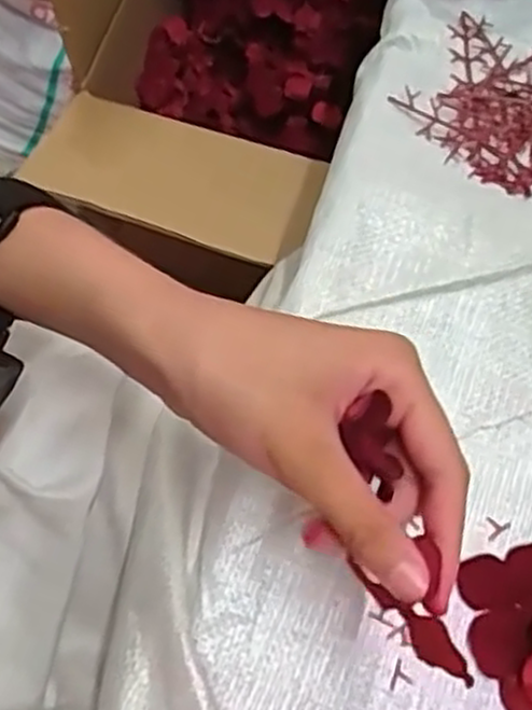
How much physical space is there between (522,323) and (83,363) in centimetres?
21.6

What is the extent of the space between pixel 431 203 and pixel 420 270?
0.042m

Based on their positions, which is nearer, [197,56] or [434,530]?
[434,530]

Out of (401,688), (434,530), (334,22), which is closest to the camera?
(434,530)

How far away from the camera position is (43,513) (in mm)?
370

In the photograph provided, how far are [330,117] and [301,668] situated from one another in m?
0.503

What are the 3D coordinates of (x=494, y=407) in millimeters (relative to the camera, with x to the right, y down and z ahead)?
(110, 24, 394)

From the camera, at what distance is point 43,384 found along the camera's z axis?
0.388m

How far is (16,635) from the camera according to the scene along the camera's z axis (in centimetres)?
39.3

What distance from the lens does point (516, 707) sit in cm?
35.5

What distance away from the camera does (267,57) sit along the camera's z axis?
78.5 centimetres

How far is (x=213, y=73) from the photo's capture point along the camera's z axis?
854mm

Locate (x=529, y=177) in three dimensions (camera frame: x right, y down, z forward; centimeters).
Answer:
(14.2, -9.6, 42.8)

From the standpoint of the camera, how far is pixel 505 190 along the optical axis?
1.401ft

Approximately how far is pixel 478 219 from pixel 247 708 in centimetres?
25.3

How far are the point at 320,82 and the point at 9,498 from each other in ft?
1.681

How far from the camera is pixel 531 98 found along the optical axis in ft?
1.431

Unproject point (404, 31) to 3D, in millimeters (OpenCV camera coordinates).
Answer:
(80, -188, 454)

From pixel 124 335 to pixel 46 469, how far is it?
0.119m

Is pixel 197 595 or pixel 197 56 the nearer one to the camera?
pixel 197 595

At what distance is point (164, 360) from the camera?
10.72 inches

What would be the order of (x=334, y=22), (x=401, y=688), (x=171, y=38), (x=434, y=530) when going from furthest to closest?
(x=171, y=38) > (x=334, y=22) > (x=401, y=688) > (x=434, y=530)
